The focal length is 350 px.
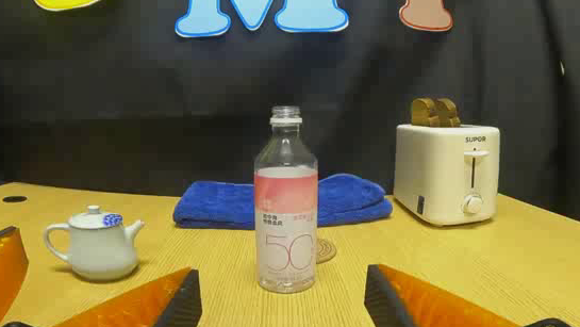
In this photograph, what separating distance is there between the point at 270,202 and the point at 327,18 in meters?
0.530

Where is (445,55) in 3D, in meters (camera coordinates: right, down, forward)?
(0.358, -0.268, 0.676)

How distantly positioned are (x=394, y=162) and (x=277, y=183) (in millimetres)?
475

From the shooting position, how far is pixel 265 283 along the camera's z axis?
12.57 inches

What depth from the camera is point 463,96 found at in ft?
2.277

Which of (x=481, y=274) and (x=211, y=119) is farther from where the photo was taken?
(x=211, y=119)

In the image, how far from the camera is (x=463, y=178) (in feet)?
1.467

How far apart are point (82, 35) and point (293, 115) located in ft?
2.091

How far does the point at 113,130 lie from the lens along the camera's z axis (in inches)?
26.32

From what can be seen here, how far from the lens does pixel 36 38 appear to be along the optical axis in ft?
1.977

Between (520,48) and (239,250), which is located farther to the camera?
(520,48)

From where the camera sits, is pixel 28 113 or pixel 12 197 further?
pixel 28 113

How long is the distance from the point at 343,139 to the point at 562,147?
61.7cm

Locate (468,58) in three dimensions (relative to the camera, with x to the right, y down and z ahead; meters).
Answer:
(0.425, -0.268, 0.680)

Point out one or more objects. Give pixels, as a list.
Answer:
- clear cylindrical bottle (286, 205)

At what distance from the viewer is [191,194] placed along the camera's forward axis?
0.569 meters

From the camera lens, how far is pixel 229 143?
68.4 cm

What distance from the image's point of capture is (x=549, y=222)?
42.6 cm
